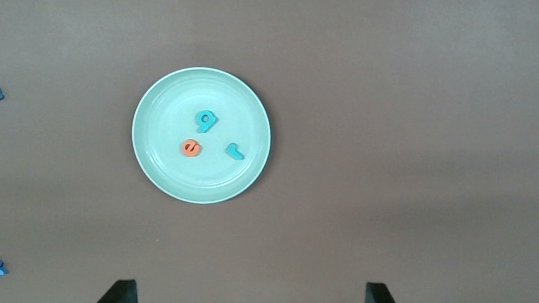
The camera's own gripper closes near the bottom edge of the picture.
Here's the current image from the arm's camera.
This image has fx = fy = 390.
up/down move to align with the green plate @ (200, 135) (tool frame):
1.3 inches up
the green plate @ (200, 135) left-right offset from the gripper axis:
4.1 inches left
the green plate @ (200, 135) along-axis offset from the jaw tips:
16.5 inches
